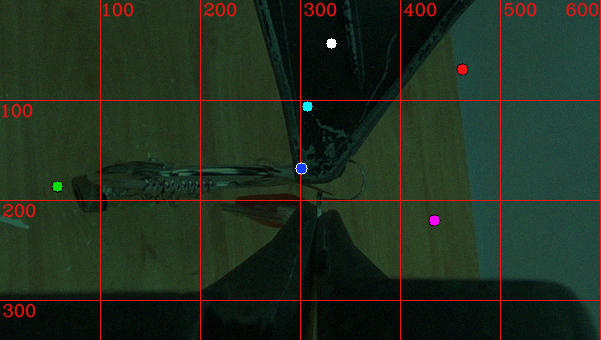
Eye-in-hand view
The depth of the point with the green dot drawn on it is 0.329 m.
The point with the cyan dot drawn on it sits 0.132 m from the camera.
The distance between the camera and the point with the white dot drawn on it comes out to 0.123 m.
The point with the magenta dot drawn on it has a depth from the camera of 0.611 m.
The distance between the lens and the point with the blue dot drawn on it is 0.141 m.
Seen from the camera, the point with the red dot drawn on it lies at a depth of 0.686 m.
